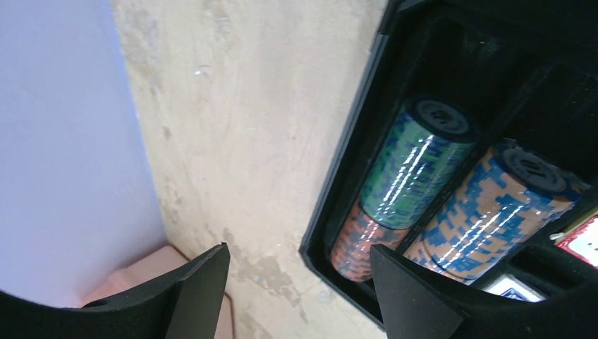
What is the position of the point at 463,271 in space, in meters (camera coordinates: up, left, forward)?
(-0.053, -0.086, 0.164)

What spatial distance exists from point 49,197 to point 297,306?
362 mm

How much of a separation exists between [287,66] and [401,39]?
0.375 ft

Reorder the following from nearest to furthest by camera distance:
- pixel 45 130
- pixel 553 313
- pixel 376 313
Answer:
pixel 553 313 → pixel 376 313 → pixel 45 130

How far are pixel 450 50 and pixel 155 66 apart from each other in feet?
1.023

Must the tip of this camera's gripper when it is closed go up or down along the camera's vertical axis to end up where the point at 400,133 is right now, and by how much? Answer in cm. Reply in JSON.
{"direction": "up", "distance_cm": 5.5}

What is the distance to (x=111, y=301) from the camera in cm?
7.5

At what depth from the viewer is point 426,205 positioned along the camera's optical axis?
170 mm

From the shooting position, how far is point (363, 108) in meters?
0.148

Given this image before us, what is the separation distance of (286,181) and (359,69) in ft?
0.447

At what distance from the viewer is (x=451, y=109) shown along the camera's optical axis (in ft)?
0.490

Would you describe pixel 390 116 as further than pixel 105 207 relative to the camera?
No

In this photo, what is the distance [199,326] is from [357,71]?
16.5cm

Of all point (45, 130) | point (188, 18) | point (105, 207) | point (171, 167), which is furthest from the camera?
point (105, 207)

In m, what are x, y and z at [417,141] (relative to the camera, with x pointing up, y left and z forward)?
(0.015, -0.053, 0.142)

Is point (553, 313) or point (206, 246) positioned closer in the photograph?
point (553, 313)

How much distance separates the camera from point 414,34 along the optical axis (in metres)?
0.130

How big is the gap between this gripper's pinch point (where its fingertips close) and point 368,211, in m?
0.058

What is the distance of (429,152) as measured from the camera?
14.1 cm

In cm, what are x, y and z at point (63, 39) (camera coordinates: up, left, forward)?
(14.3, 26.0, 32.6)

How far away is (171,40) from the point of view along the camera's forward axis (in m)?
0.297

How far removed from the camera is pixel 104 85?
1.252ft

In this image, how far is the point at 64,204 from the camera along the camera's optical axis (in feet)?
1.381

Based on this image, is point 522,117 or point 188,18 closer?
point 522,117

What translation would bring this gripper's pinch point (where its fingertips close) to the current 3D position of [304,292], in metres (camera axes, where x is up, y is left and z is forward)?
(-0.113, -0.003, 0.236)

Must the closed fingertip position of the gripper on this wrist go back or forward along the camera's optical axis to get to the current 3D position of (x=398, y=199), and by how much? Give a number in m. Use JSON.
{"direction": "forward", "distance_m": 0.020}
